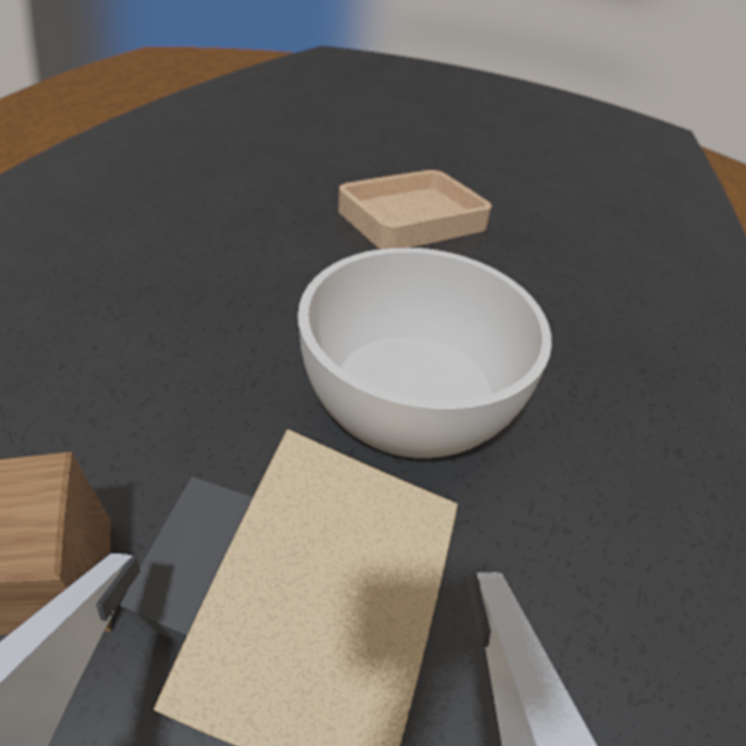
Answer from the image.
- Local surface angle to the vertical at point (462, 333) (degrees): 28
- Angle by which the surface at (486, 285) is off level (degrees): 87
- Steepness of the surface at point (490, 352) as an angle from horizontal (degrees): 63
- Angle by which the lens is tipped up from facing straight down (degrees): 46
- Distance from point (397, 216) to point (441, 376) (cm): 16.6
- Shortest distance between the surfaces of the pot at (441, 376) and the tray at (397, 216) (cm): 7.7
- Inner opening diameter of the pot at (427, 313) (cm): 10.2
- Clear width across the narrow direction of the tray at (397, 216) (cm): 6.6
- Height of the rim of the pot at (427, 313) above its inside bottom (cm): 4.5
